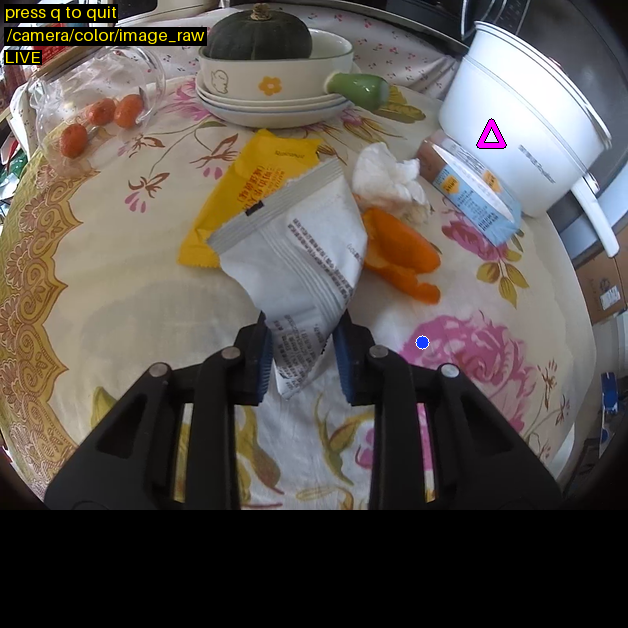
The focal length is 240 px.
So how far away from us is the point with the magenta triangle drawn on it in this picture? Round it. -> 0.17 m
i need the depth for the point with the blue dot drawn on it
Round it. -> 0.13 m
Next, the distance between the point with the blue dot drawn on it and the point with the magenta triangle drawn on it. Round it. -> 0.22 m
